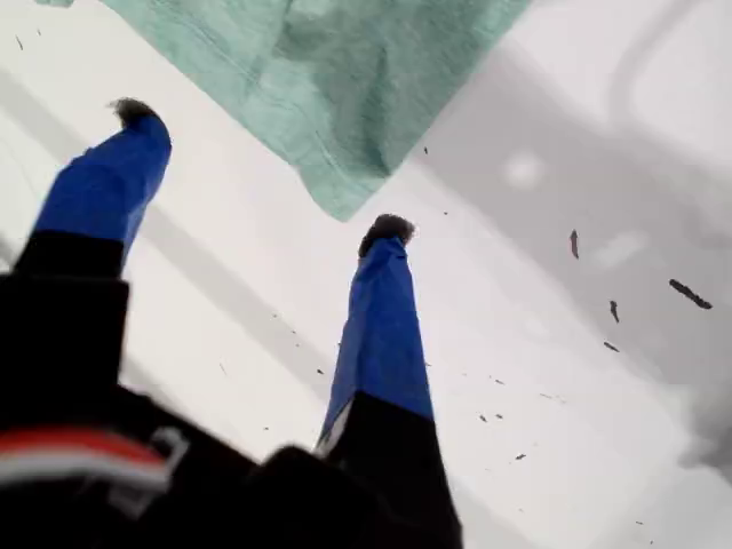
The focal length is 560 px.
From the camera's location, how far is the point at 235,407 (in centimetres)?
36.9

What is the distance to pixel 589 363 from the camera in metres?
0.218

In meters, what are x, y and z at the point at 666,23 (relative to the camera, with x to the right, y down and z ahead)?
(0.080, -0.067, 0.150)

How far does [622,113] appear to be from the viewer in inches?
6.55

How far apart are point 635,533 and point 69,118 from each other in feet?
1.133

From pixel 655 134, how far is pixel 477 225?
6.5cm

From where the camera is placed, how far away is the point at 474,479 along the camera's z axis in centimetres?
28.4

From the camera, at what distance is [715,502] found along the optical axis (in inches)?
8.96

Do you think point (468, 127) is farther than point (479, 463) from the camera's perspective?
No

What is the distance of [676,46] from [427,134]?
7.7 cm

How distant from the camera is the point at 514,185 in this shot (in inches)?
7.61

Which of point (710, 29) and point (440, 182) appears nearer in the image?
point (710, 29)

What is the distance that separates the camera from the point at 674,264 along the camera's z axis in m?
0.183

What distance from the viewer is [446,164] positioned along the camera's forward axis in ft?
0.655

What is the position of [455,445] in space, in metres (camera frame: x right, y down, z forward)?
(0.046, 0.084, 0.276)

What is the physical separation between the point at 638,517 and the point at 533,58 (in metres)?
0.203

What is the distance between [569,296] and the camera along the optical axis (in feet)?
0.678

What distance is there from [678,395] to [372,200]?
13.5 cm

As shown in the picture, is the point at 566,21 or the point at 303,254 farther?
the point at 303,254

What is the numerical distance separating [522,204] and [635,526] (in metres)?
0.164

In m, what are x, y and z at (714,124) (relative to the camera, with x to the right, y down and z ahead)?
(0.098, -0.042, 0.158)
